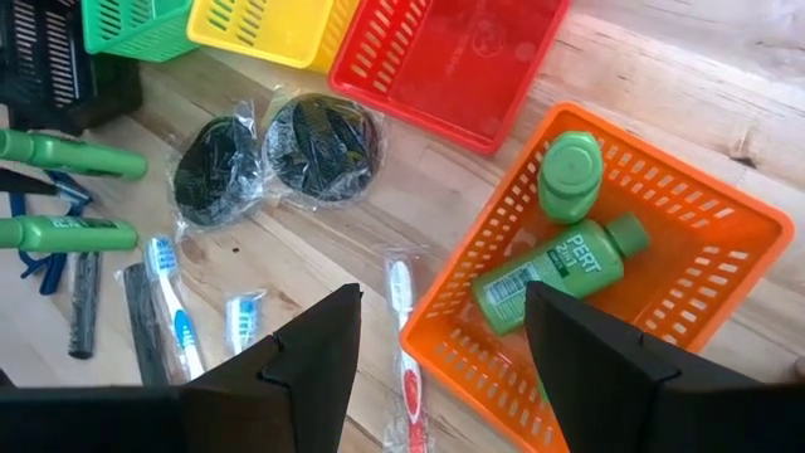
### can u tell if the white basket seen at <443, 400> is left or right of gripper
No white basket in view, so I can't say.

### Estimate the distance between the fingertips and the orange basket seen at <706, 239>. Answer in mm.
My estimate: 179 mm.

